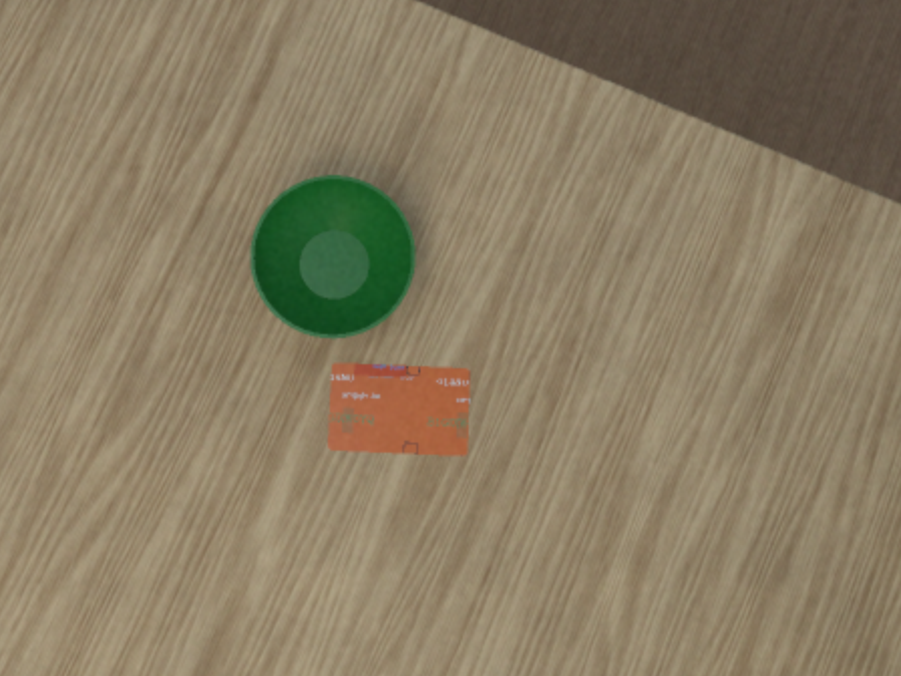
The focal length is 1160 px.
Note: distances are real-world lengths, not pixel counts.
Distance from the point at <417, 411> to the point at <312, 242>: 0.124 m
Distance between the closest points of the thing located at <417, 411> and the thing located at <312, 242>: 0.028 m
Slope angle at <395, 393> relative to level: 0 deg
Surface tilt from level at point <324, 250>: 0 deg
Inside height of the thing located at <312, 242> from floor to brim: 0.031 m
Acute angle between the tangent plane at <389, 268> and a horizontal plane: 47 deg
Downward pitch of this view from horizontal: 83 deg
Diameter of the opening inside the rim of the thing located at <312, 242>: 0.095 m
